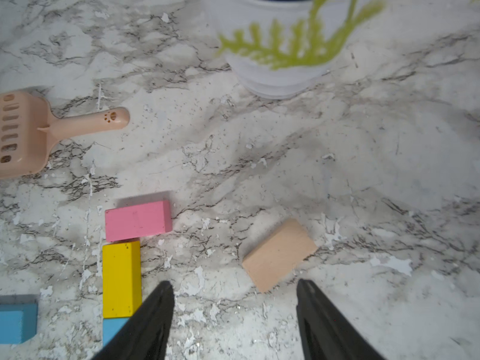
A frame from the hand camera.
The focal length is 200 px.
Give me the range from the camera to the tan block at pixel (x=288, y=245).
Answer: 172 mm.
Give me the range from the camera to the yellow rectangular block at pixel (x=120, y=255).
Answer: 188 mm.
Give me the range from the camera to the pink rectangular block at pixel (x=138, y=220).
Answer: 191 mm.
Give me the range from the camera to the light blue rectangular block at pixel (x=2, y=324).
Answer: 196 mm.
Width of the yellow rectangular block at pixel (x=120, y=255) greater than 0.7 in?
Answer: Yes.
